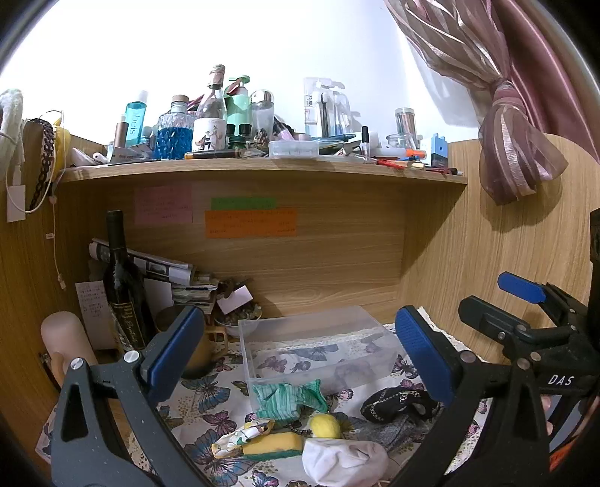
pixel column 193, row 81 camera depth (cm) = 41.0
pixel column 411, row 235 camera depth (cm) = 58.0
pixel column 222, row 388 camera depth (cm) = 30.6
pixel column 420, row 298 camera depth (cm) = 54.1
pixel column 204, row 127 camera depth (cm) = 27.7
pixel column 464, row 111 camera depth (cm) = 38.0
Distance (pixel column 222, row 388, pixel column 250, row 230) (cm) = 33.3
